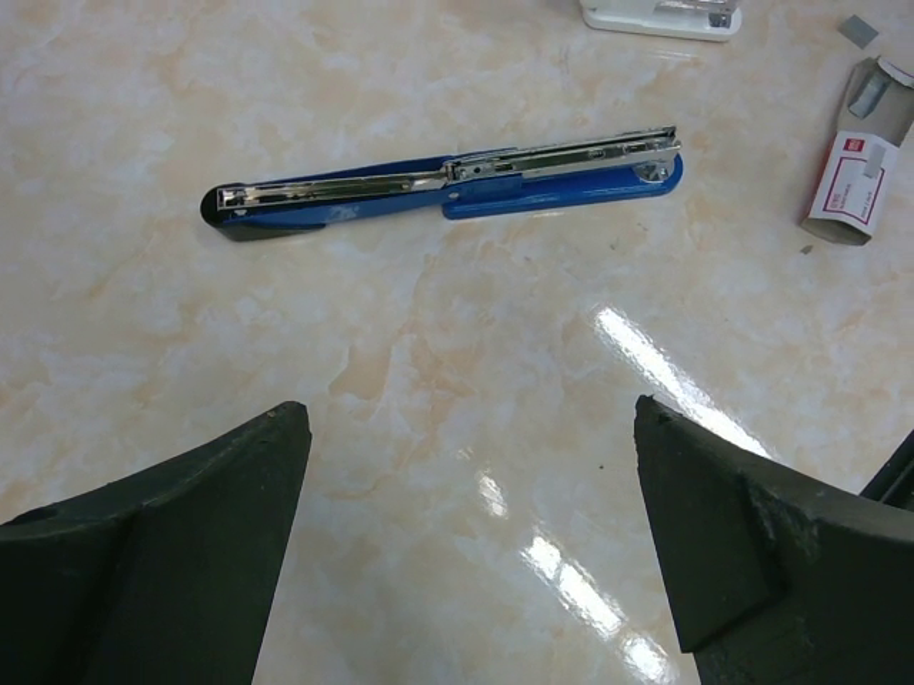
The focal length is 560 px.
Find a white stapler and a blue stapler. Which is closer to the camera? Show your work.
White stapler: pixel (700, 20), depth ≈ 37.1 cm
Blue stapler: pixel (633, 164), depth ≈ 33.4 cm
Compare the depths: 33.4 < 37.1
Closer to the camera: blue stapler
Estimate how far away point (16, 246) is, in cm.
33.5
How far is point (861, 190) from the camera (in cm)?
33.1
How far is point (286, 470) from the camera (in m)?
0.13
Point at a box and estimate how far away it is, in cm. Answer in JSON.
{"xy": [877, 107], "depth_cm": 36.6}
